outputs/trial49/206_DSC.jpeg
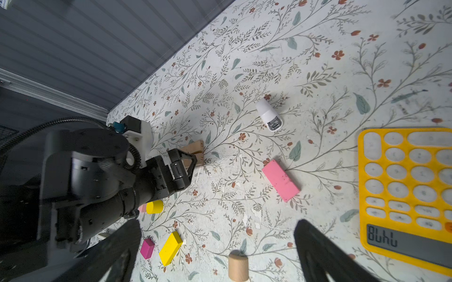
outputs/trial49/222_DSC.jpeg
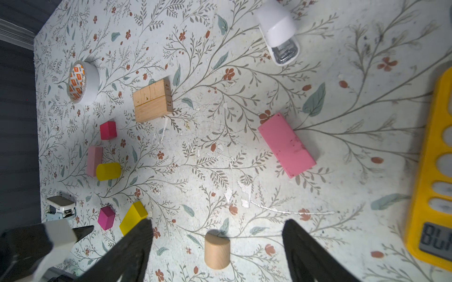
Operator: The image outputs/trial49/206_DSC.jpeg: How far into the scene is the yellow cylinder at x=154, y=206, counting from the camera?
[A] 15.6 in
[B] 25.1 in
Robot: [A] 15.6 in
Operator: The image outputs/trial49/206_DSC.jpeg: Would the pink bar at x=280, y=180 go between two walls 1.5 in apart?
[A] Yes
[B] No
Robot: [A] Yes
